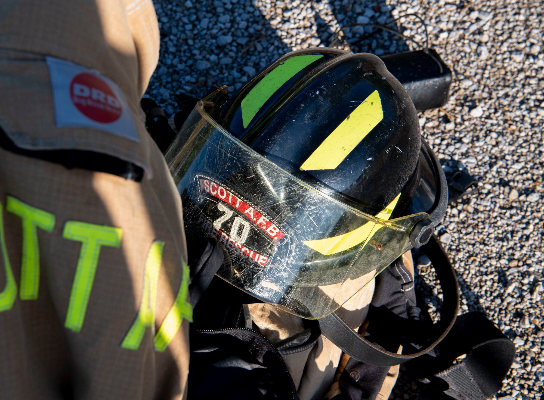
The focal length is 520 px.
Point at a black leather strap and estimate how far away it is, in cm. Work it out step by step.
Pixel: (376, 350)
Endpoints: (347, 353), (457, 283)
Span in pixels = √((457 − 347)² + (353 − 283)²) = 130 px
Real span ≈ 17.7 cm
Distance from the camera = focal length × real span ÷ span in pixels = 520 × 17.7 ÷ 130 = 70.8 cm
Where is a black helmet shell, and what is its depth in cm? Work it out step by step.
Pixel: (324, 108)
Endpoints: (246, 83), (430, 201)
Span in pixels = √((430 − 246)² + (201 − 83)²) = 219 px
Real span ≈ 27.0 cm
Distance from the camera = focal length × real span ÷ span in pixels = 520 × 27.0 ÷ 219 = 64.1 cm
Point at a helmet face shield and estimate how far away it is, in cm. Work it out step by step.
Pixel: (279, 223)
Endpoints: (168, 153), (368, 280)
Span in pixels = √((368 − 168)² + (280 − 153)²) = 237 px
Real span ≈ 28.4 cm
Distance from the camera = focal length × real span ÷ span in pixels = 520 × 28.4 ÷ 237 = 62.3 cm
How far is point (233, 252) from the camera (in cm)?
62.4
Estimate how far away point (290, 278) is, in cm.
62.9
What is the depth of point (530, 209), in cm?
92.4
